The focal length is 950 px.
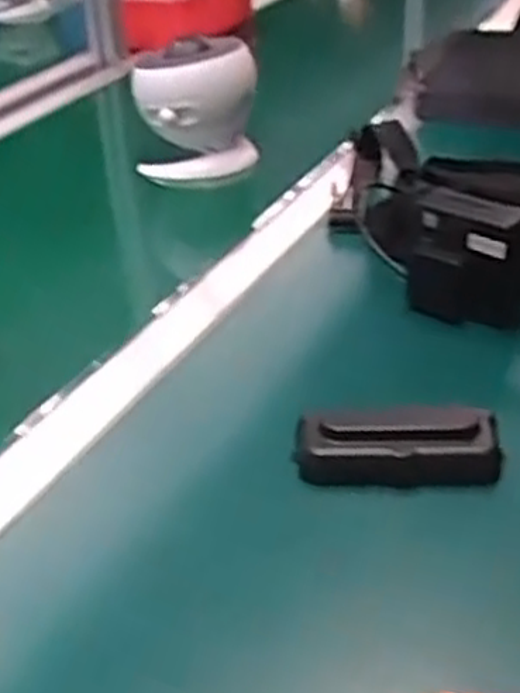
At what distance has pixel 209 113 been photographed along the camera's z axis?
892mm

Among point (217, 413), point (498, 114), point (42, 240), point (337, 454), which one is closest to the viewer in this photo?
point (337, 454)

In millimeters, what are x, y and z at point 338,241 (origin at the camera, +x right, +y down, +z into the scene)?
(62, -83, 777)

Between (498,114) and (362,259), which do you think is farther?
(498,114)

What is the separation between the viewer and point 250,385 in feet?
2.005

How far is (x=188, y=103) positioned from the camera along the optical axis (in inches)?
34.71

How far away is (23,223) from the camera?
5.016 feet

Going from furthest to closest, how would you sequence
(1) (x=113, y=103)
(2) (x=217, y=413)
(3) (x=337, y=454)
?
(1) (x=113, y=103) > (2) (x=217, y=413) > (3) (x=337, y=454)

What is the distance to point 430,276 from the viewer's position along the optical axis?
0.649 meters

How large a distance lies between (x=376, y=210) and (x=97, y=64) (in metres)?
0.697

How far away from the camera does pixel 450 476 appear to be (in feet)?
1.647

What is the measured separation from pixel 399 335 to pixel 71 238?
1.026 metres

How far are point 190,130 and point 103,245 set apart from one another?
0.719 meters

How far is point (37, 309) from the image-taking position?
167.6 cm

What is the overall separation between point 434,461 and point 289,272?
243 mm

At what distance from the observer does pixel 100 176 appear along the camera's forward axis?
1476mm

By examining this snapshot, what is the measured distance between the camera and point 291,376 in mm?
626

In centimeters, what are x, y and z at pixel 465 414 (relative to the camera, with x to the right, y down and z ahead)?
(10.7, 3.6, 50.5)

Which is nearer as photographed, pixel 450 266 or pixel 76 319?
pixel 450 266

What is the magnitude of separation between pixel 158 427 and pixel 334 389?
0.416 ft

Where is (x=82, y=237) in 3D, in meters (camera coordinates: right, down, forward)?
(-0.296, -0.180, 1.582)

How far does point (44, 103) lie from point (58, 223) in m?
0.264

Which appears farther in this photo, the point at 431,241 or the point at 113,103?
the point at 113,103
